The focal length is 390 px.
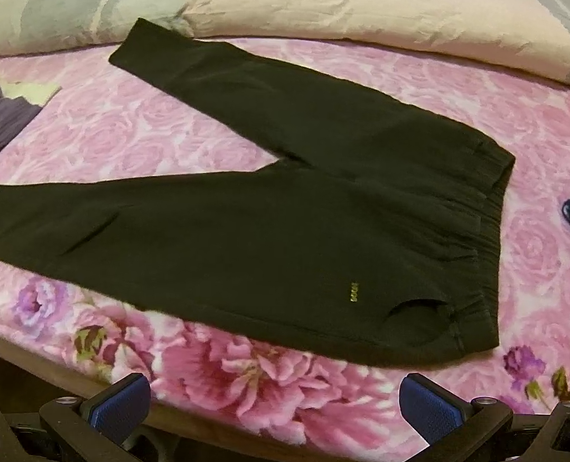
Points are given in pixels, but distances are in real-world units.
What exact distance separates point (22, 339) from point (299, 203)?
1.428 ft

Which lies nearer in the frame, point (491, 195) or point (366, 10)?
point (491, 195)

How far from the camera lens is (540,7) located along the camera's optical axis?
0.716m

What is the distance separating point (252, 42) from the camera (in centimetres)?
80.8

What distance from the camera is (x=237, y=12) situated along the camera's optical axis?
78.3cm

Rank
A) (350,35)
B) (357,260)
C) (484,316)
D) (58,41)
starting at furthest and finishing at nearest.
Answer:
(58,41) → (350,35) → (357,260) → (484,316)

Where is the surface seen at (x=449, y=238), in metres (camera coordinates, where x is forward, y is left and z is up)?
(0.471, -0.208, -0.005)

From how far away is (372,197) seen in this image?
51.2 cm

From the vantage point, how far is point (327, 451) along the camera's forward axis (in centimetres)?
36.4

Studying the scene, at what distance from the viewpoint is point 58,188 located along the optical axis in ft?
1.930

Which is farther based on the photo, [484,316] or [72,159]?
[72,159]

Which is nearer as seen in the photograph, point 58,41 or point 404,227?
point 404,227

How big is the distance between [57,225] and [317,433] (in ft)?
1.581

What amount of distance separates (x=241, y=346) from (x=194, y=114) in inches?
17.42

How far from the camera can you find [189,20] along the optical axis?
0.813 meters

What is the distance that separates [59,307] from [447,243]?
525 millimetres

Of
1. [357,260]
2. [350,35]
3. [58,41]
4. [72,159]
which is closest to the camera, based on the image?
[357,260]

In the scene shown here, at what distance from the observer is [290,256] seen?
47.7cm

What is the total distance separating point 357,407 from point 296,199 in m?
0.273

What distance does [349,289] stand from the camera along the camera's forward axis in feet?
1.458

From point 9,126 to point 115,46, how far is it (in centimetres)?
34.6

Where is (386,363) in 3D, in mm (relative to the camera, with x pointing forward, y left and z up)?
(409, -114, -143)

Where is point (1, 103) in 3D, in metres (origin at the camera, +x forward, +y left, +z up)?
(0.746, 0.677, 0.338)
